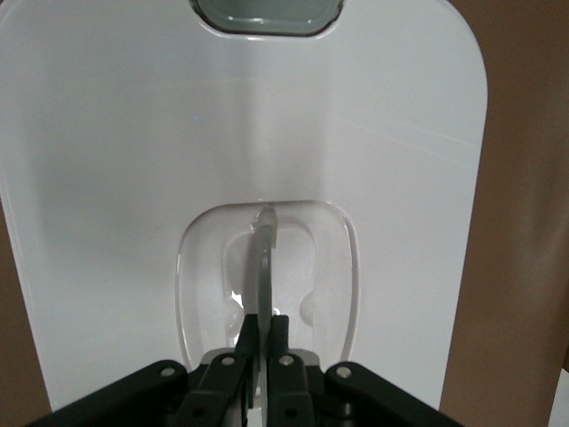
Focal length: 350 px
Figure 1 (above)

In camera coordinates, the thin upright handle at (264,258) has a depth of 7 inches.
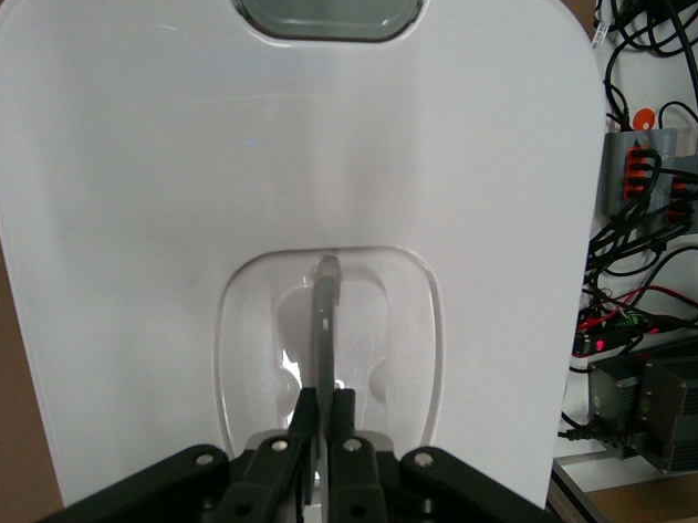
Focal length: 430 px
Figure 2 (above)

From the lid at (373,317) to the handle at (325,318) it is 1 inch.
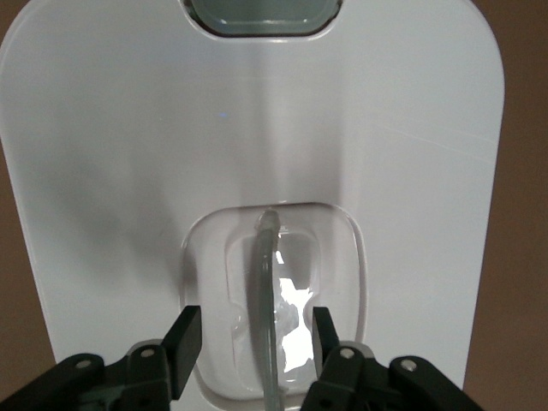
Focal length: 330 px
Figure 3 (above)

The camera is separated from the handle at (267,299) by 7 inches.
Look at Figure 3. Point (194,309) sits 6 inches from the camera.
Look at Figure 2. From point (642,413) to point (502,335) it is 18 inches.
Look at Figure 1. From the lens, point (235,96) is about 7 inches away.
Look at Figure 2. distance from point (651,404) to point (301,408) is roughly 21 inches
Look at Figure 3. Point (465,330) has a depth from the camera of 8 inches.
